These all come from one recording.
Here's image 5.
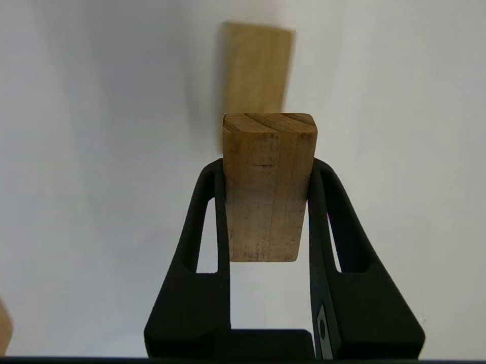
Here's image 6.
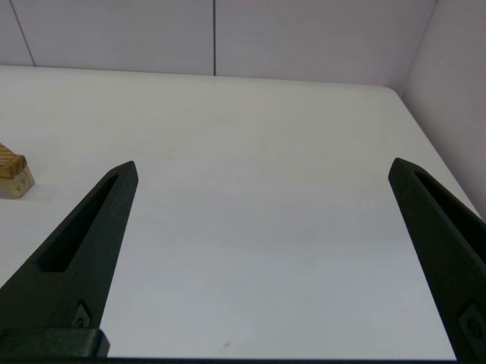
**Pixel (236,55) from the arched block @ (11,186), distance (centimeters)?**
around 47.9 centimetres

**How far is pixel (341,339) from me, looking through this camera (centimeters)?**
around 30.3 centimetres

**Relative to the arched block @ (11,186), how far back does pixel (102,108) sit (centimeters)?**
around 19.4 centimetres

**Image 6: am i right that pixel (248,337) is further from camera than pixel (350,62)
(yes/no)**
no

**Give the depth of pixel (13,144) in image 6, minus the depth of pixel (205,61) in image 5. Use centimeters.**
33.5 centimetres

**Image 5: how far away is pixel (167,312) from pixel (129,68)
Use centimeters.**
around 13.2 centimetres

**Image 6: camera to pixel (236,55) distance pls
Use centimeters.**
around 68.2 centimetres

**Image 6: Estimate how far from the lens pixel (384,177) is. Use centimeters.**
around 48.9 centimetres

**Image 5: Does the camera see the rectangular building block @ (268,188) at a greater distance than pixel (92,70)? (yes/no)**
no

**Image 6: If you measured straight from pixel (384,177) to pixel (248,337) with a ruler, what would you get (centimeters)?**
around 31.5 centimetres

